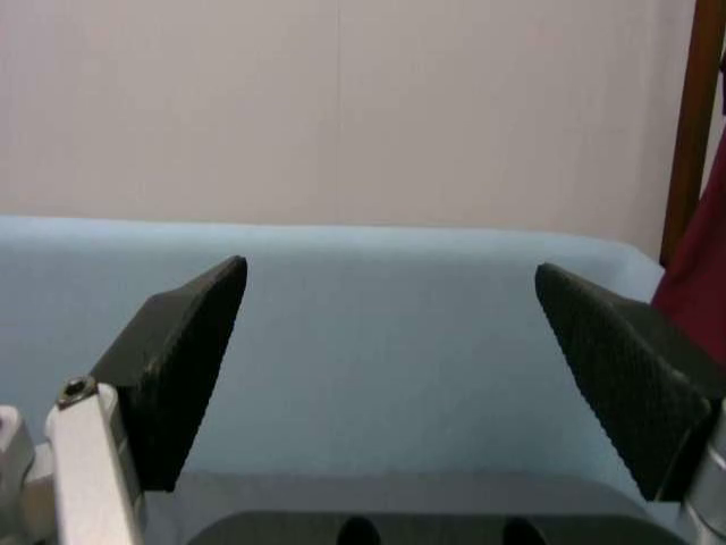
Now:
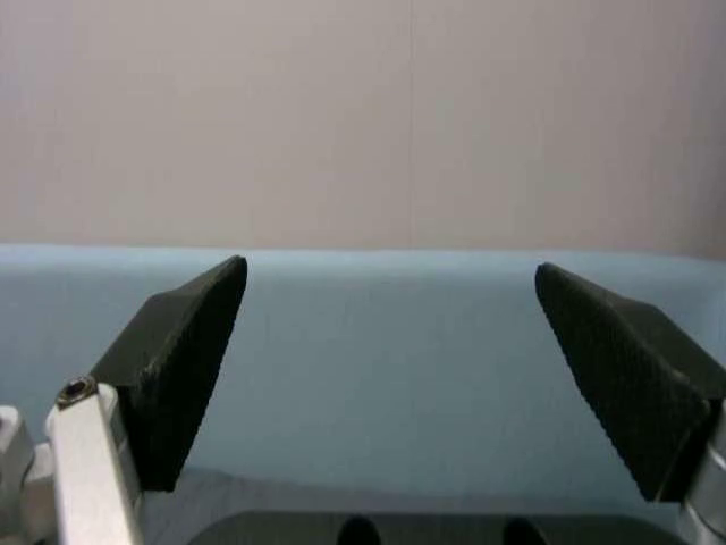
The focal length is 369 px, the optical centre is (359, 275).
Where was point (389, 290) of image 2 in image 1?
[282, 254]
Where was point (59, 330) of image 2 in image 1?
out of view
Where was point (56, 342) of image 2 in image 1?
out of view
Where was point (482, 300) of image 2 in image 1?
[380, 266]
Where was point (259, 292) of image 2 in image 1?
[136, 256]
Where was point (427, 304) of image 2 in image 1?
[322, 270]
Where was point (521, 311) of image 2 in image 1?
[419, 278]
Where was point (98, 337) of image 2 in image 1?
out of view
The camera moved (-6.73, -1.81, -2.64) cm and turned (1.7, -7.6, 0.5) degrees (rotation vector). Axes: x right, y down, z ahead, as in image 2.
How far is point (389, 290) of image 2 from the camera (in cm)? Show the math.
Same point in image 1: (282, 254)
Lens distortion: small
Without the rotation = (282, 254) rotated by (-1.7, 7.6, -0.5) degrees = (332, 266)
Parallax in x = 332 − 389 = -57 px
Pixels from centre = 332 − 359 = -27 px
Depth = (focal length × move right − pixels from centre × move ahead) / parallax = (369 × (-6.73) − (-27) × (-2.64)) / (-57) = (-2483.37 − 71.28) / (-57) = -2554.65 / (-57) = 44.8 cm
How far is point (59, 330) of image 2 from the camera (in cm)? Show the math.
Same point in image 1: out of view, so can't triangulate
Depth ≈ 49.6 cm
